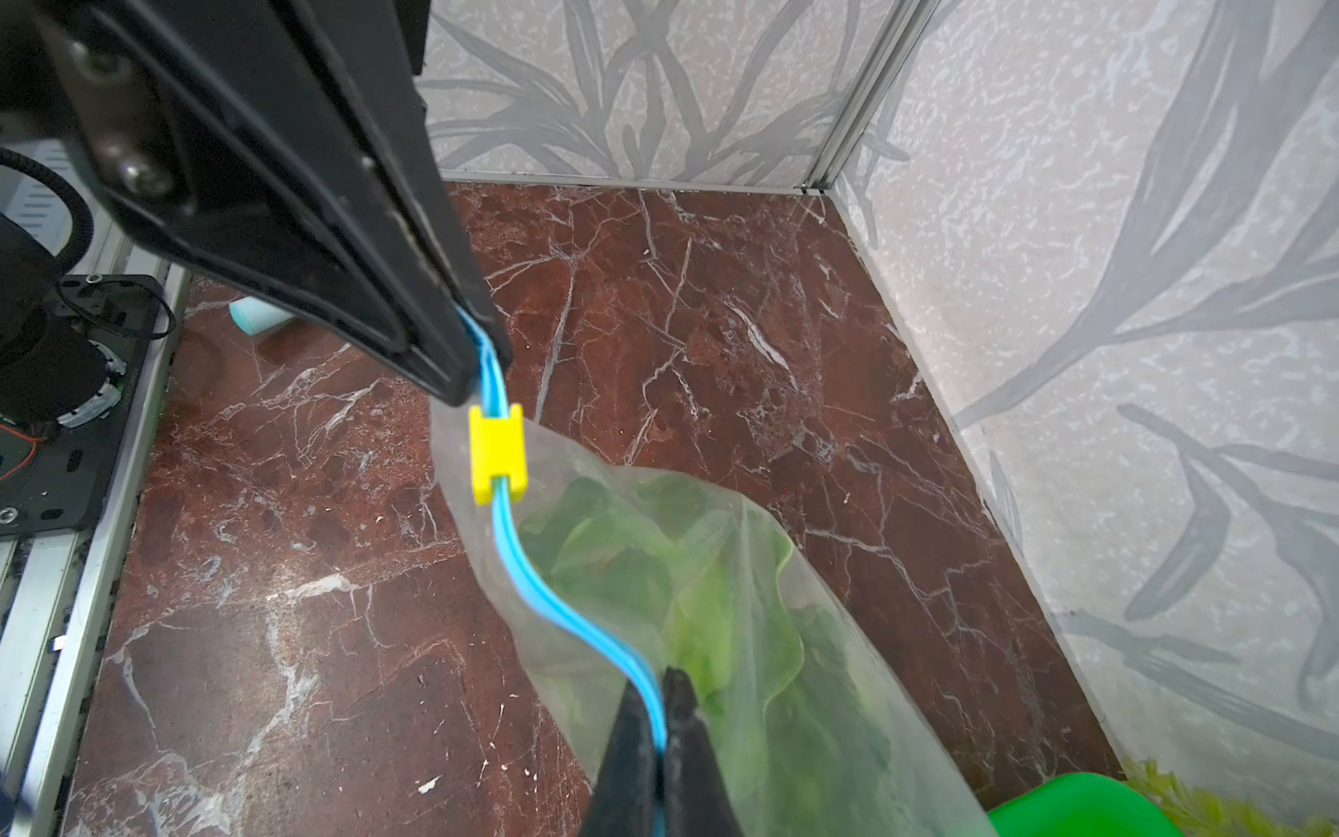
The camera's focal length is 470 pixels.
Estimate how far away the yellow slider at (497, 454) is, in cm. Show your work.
Actual size ≈ 1.0 cm
Edges: (471, 456), (525, 452)
Size in the image = √((525 − 471)² + (456 − 452)²) = 54 px
Depth = focal length × actual size ÷ size in the image = 470 × 1.0 ÷ 54 = 8.7 cm
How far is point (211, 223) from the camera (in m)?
0.09
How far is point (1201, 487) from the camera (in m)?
0.36
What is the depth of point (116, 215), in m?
0.09
